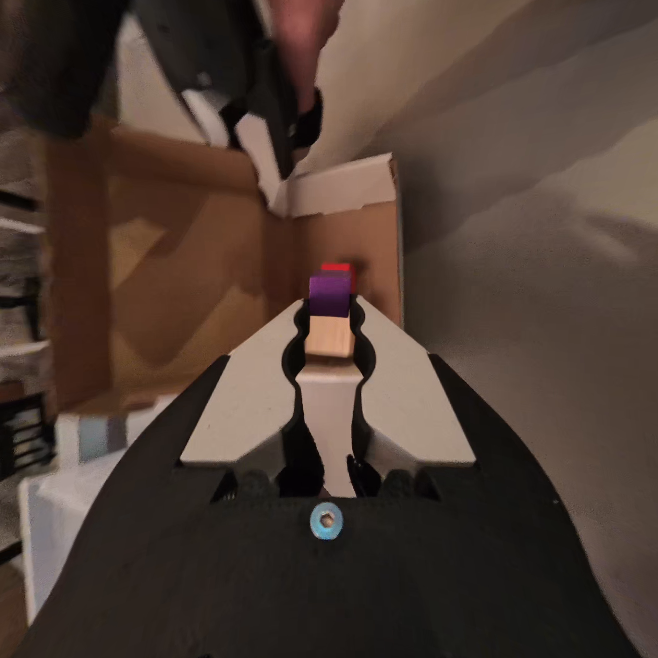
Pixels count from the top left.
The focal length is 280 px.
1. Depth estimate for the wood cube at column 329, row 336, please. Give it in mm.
Estimated at 223 mm.
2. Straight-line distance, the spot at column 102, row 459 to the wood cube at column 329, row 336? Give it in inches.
14.9 in or so.
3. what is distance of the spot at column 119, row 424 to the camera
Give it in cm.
Approximately 40.1 cm.
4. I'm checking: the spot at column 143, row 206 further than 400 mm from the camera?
Nope.
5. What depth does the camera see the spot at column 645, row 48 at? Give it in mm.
175 mm, roughly.
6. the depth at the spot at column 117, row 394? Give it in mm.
171 mm or so.
